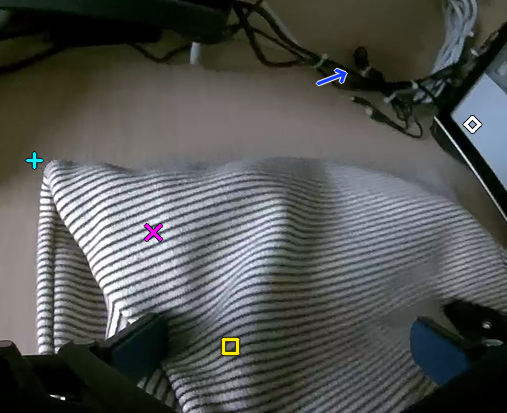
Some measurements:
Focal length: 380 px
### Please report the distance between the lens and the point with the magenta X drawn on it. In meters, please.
It's roughly 0.166 m from the lens.

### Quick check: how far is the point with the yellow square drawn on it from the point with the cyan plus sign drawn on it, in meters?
0.173 m

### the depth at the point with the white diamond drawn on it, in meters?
0.443 m, roughly.

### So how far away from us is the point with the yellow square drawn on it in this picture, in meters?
I'd say 0.148 m.

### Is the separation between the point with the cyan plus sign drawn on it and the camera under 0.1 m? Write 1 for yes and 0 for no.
0

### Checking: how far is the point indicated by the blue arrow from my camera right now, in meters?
0.474 m.

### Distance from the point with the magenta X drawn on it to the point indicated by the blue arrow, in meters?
0.393 m

